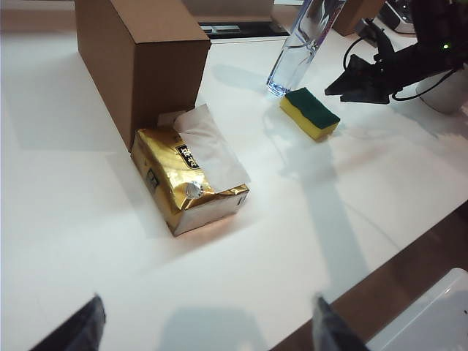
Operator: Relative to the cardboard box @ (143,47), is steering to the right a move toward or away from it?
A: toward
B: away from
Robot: B
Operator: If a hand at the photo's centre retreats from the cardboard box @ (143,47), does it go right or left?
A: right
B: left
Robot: A
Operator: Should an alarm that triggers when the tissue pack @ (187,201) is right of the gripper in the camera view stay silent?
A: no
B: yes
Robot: B
